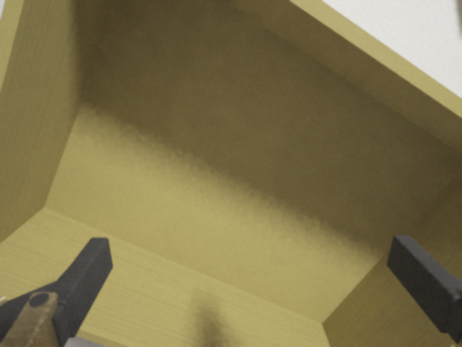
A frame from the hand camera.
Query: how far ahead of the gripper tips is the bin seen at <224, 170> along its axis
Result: about 121 millimeters
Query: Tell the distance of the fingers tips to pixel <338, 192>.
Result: about 151 millimeters
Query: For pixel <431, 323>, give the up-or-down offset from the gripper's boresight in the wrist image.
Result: down: 101 millimeters
